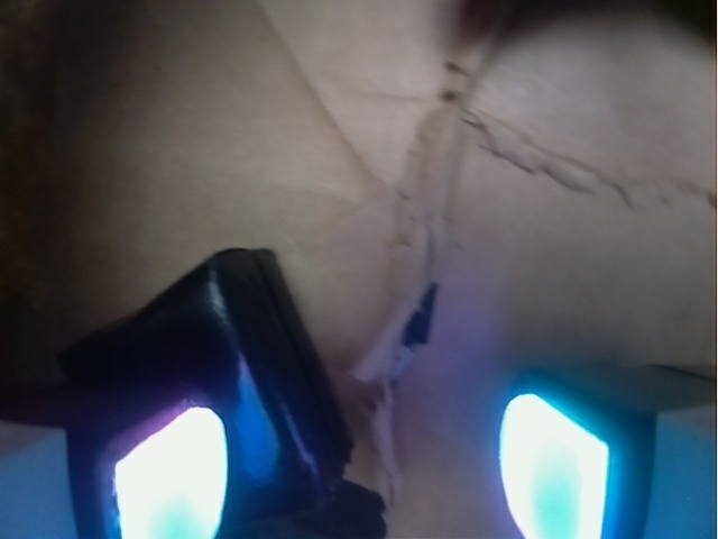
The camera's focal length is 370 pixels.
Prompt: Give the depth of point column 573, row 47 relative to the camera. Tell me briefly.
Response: Roughly 6.0 cm.

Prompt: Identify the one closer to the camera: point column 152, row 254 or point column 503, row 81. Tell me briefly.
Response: Point column 503, row 81, I think.

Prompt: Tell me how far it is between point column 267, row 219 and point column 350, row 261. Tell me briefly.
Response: 2.0 cm

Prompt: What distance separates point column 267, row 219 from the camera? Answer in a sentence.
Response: The camera is 7.9 cm from point column 267, row 219.

